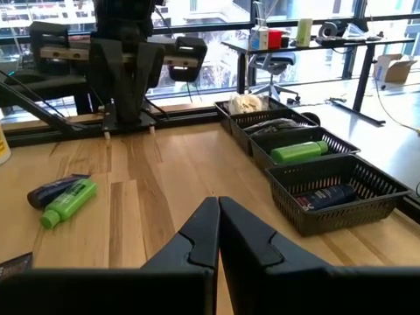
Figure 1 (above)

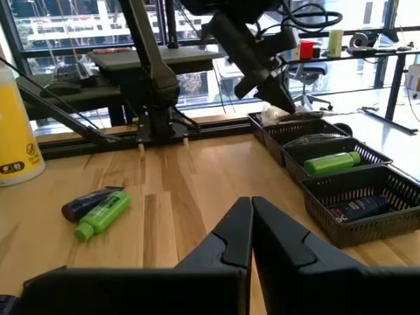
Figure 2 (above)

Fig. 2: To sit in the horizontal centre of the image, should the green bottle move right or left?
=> right
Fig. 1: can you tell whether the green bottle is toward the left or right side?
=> left
